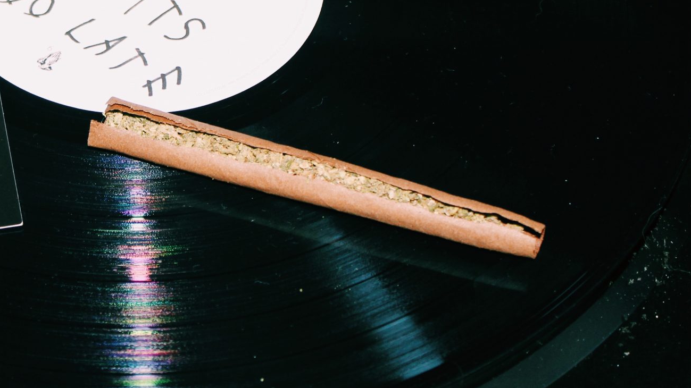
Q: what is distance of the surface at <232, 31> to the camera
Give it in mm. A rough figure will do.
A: 546 millimetres.
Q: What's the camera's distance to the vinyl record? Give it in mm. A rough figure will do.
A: 495 millimetres.
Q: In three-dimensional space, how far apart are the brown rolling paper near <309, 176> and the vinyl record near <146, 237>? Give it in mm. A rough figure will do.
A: 43 millimetres.
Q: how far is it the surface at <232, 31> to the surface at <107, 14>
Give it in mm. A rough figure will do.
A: 34 millimetres.
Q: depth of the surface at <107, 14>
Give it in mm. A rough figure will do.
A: 552 millimetres.
